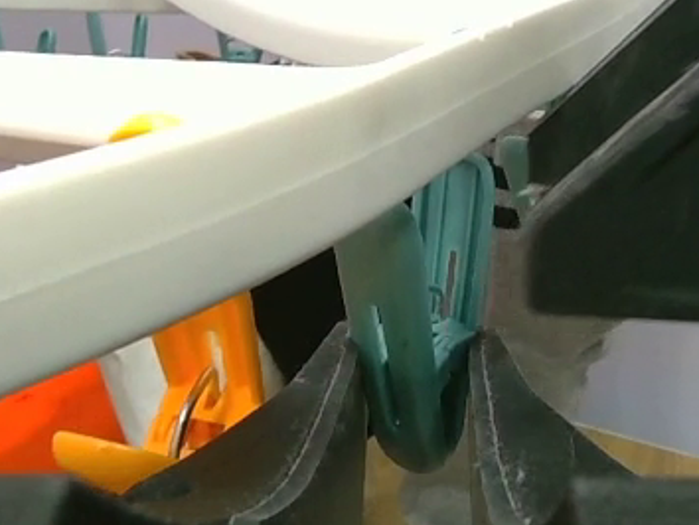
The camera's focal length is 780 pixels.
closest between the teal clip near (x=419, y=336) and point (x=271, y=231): Point (x=271, y=231)
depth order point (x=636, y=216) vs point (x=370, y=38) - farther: Point (x=370, y=38)
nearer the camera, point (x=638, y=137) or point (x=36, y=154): Point (x=638, y=137)
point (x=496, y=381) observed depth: 10.9 cm
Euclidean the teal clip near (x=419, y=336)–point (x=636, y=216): 4.5 cm
